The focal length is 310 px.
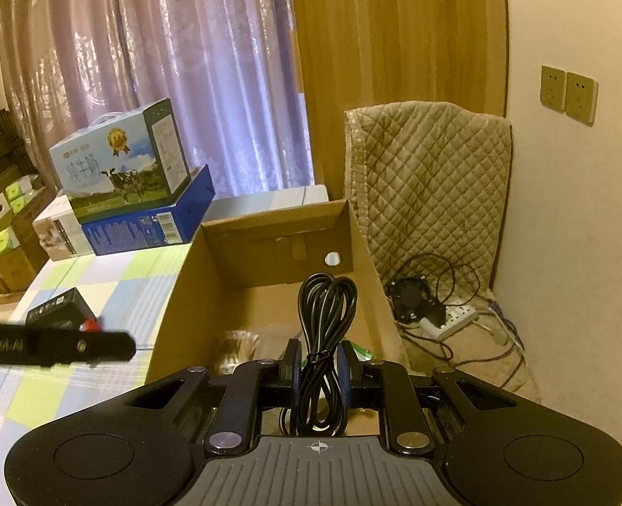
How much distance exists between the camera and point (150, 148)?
0.52 meters

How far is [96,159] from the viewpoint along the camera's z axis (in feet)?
1.73

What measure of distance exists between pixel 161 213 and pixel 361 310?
44.1 centimetres

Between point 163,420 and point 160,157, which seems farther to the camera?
point 160,157

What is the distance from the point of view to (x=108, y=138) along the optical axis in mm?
503

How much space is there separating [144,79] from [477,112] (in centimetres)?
147.8

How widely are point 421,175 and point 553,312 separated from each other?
44.3 centimetres

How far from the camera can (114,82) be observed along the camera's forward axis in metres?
1.26

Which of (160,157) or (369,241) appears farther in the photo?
(369,241)

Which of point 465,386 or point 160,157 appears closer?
point 465,386

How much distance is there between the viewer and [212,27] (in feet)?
3.86

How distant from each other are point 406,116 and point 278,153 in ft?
3.23

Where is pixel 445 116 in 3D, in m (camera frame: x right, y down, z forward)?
(0.301, -0.313, 0.637)

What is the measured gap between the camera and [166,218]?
0.61 metres

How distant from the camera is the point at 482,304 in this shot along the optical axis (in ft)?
2.63

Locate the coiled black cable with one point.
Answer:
(326, 318)

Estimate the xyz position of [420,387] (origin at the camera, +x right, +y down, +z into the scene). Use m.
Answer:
(0.031, 0.038, 0.083)

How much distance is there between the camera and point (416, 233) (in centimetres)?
77.6
